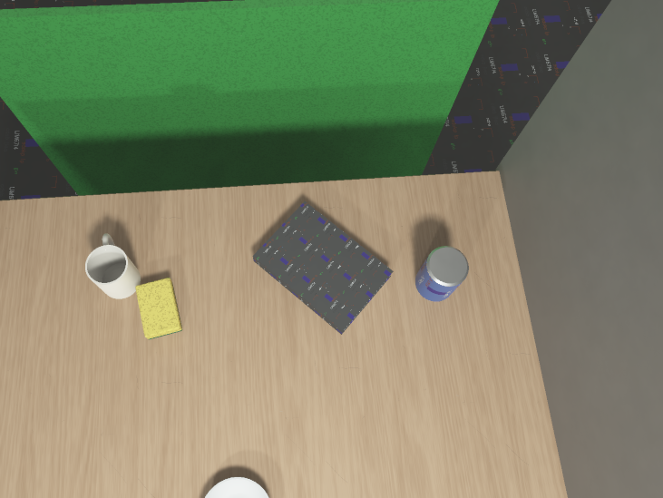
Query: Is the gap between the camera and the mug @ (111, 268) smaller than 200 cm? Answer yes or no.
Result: yes
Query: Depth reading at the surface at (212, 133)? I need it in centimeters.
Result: 159.7
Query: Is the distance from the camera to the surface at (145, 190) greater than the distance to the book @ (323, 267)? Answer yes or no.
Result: yes
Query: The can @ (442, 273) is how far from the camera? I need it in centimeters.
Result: 103.5
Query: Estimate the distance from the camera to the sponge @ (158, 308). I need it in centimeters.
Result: 106.7
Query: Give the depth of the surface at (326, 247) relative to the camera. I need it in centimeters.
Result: 112.3
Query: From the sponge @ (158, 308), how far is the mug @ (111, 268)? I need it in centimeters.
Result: 13.0
